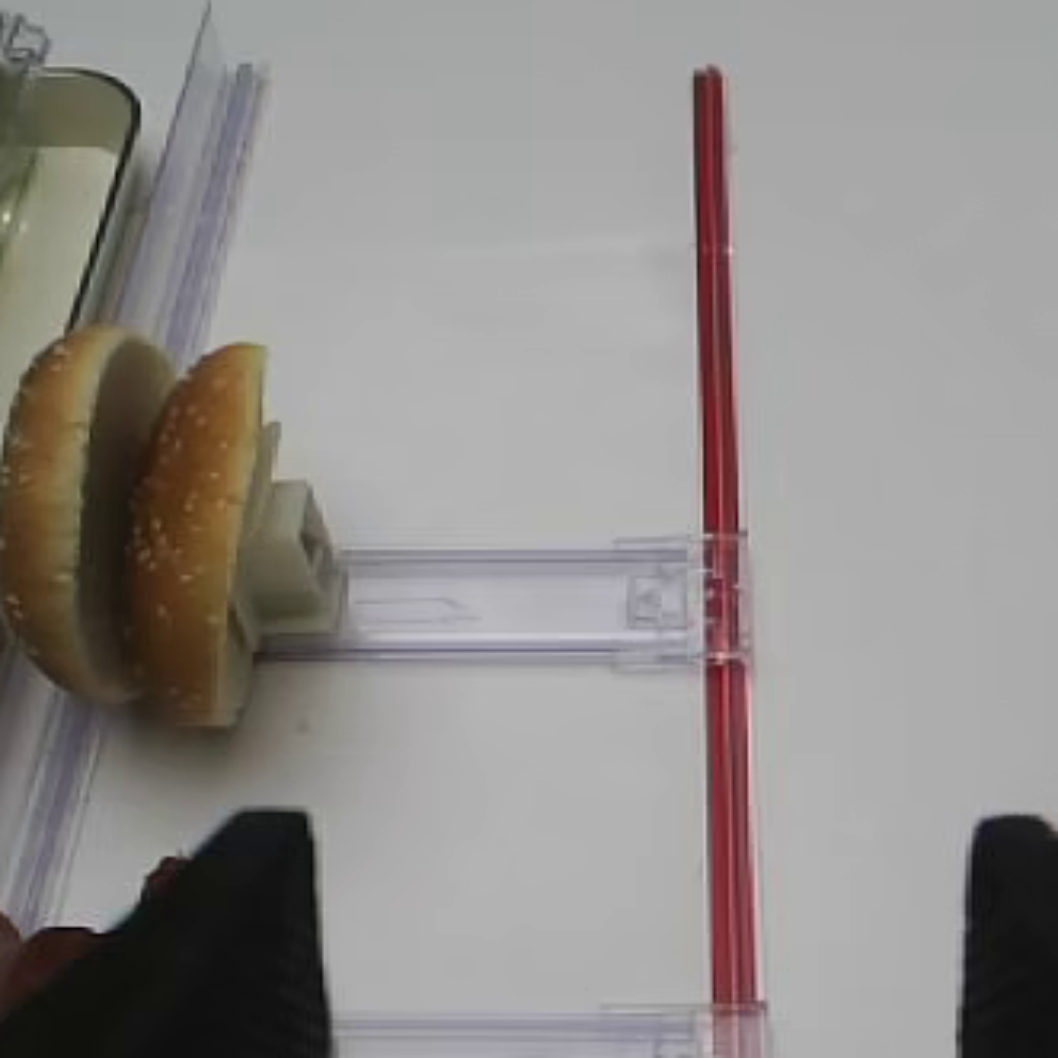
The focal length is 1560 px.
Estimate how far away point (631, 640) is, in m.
0.408
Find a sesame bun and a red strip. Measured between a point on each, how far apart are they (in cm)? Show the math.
Sesame bun: at (94, 391), depth ~ 34.0 cm
Red strip: at (733, 855), depth ~ 37.1 cm
Difference in the image plane ~ 17.7 cm
Depth difference = 37.1 - 34.0 = 3.1 cm
Total distance = sqrt(difference in the image plane**2 + depth difference**2) = sqrt(17.7**2 + 3.1**2) = 18.0 cm
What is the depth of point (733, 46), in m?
0.566
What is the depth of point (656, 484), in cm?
44.0
